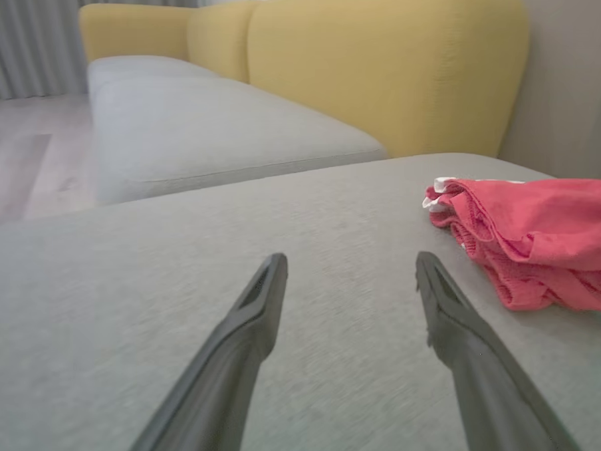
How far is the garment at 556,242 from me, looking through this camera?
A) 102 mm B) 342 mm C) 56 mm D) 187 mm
D

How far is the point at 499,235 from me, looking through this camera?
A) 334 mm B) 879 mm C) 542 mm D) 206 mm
D

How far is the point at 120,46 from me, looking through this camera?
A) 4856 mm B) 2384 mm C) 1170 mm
B

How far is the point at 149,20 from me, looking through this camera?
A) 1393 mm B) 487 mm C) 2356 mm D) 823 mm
C

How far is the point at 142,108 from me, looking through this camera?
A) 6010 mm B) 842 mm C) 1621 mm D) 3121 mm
B

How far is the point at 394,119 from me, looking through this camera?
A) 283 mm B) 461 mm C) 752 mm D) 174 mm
C

